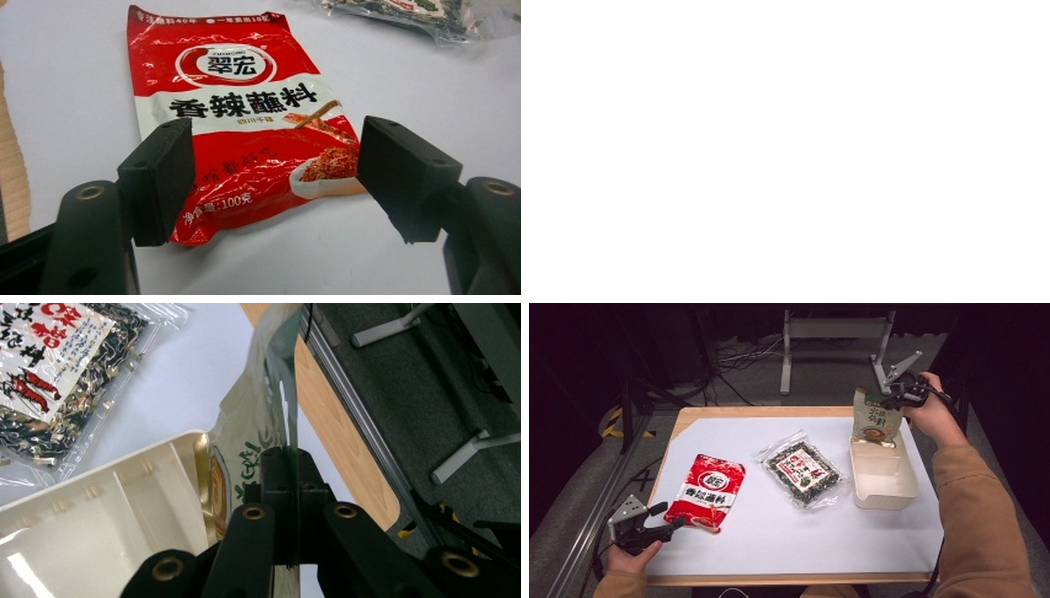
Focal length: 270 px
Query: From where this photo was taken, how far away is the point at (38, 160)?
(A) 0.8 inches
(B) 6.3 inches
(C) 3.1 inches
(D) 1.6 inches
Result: (B)
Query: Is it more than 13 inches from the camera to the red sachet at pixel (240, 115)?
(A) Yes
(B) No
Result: (B)
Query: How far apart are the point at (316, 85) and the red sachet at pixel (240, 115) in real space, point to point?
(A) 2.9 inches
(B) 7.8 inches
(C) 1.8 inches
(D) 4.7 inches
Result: (A)
